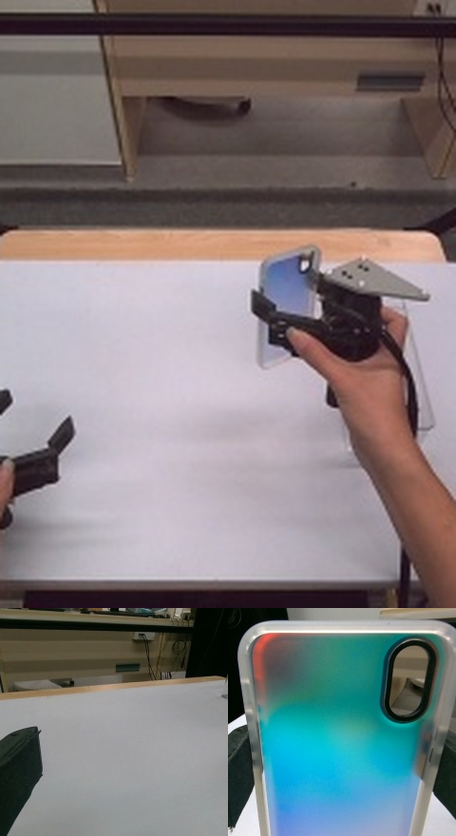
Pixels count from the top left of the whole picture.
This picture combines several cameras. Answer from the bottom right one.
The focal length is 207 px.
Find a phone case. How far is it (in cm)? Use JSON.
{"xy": [342, 751], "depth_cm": 8.3}
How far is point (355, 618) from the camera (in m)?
1.31
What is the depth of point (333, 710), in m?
0.08
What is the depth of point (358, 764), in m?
0.09
